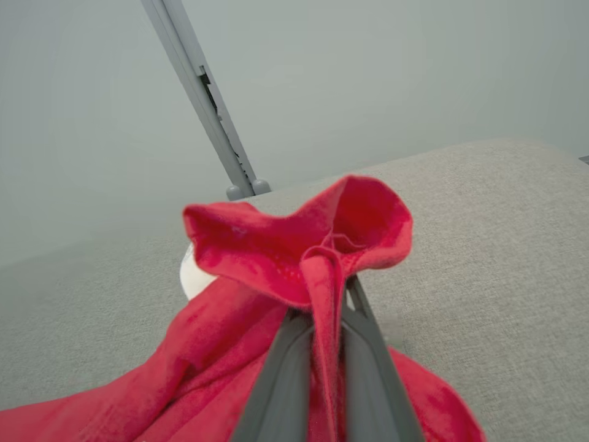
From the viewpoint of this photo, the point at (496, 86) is 64.7cm away.
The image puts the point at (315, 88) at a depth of 65.7cm.
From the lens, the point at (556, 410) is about 13.7cm away.
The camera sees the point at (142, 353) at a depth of 24.7cm.
